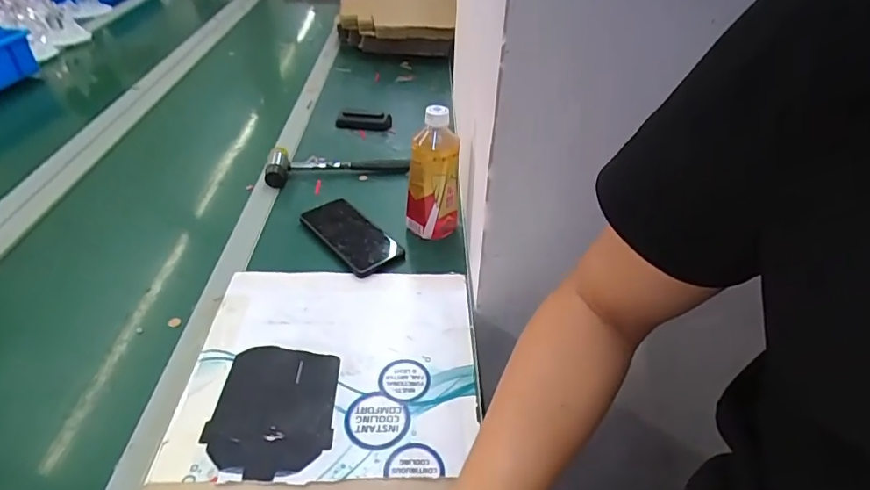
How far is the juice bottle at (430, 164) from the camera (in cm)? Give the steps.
Edge pixels: (434, 104), (432, 240)
Real size across the view ≈ 18.8 cm
Apparent size = √((434 - 432)² + (240 - 104)²) = 136 px
Focal length ≈ 510 px
Depth = focal length × real size / apparent size = 510 × 18.8 / 136 = 70.5 cm
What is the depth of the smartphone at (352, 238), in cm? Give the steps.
Edge pixels: (300, 215), (404, 255)
Real size across the view ≈ 15.9 cm
Apparent size = √((404 - 300)² + (255 - 215)²) = 111 px
Depth = focal length × real size / apparent size = 510 × 15.9 / 111 = 73.1 cm
